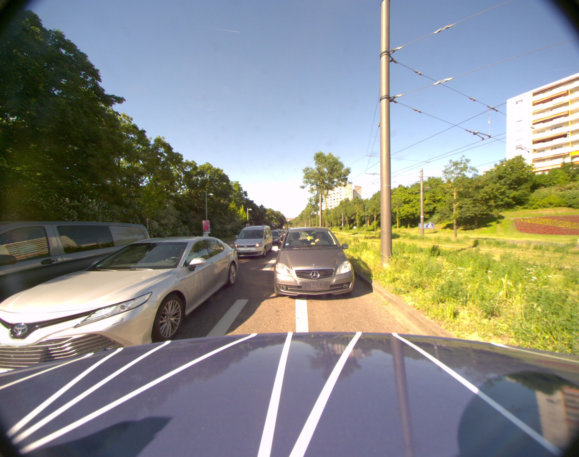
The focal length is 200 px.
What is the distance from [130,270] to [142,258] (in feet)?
1.09

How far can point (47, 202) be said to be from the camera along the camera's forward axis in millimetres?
12494

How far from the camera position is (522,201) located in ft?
116

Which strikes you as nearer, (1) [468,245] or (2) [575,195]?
(1) [468,245]

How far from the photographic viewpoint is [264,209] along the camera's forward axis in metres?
63.8

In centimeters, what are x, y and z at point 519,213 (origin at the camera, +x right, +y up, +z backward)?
(3886, 285, -3449)

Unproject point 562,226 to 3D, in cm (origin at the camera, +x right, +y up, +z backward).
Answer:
(3631, 54, -2716)

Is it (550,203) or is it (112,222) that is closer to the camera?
(112,222)

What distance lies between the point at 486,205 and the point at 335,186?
32.6 m

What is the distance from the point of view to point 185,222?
29.7 meters

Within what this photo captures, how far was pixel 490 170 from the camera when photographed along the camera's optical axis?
36.8m

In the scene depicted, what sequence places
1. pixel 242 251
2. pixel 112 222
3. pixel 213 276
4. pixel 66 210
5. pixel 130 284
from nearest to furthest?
pixel 130 284, pixel 213 276, pixel 242 251, pixel 66 210, pixel 112 222

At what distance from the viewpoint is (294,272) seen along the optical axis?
4266mm

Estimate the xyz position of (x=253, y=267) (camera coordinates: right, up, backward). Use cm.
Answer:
(-164, -163, -909)

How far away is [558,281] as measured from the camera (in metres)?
5.50

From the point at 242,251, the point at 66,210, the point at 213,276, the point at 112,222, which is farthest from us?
the point at 112,222

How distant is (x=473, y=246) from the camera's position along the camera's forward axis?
14.3m

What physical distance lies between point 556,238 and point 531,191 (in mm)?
19108

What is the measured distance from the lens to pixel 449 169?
19337 mm

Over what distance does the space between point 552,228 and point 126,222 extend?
4991 centimetres

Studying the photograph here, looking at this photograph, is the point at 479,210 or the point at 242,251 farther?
the point at 479,210

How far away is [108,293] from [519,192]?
171 ft

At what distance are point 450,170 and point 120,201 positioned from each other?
31.9 metres
